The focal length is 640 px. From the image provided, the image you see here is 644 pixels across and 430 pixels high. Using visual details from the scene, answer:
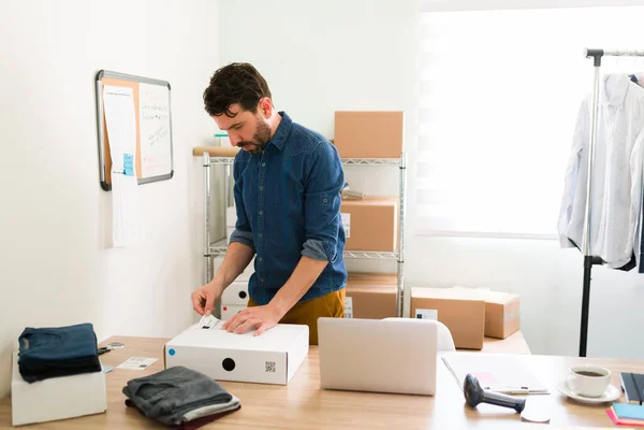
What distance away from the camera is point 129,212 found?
2.54 metres

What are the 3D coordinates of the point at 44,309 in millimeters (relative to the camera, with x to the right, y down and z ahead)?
(-899, 304, 2080)

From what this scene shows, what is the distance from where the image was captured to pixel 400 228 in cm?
334

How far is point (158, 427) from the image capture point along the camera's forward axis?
5.00 ft

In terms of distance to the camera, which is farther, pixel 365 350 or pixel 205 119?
pixel 205 119

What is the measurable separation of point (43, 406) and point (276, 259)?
857 millimetres

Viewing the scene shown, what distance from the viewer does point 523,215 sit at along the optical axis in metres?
3.65

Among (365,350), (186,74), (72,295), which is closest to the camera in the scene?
(365,350)

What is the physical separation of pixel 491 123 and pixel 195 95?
1.64 metres

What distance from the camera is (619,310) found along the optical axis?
366 centimetres

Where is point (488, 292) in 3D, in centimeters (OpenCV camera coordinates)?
(91, 42, 350)

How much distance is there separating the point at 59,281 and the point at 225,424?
0.94 metres

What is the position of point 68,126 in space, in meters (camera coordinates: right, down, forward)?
(-0.86, -0.30, 2.18)

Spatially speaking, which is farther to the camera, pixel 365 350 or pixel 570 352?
pixel 570 352

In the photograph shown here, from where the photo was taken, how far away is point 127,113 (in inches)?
101

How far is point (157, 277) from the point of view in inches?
116

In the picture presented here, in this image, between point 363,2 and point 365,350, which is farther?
point 363,2

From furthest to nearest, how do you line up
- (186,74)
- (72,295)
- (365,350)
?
1. (186,74)
2. (72,295)
3. (365,350)

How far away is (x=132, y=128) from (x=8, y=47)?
2.48 feet

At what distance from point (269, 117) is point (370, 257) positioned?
4.57 feet

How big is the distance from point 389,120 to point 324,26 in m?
0.83

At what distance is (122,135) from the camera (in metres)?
2.52

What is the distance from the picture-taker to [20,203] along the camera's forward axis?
1.94m
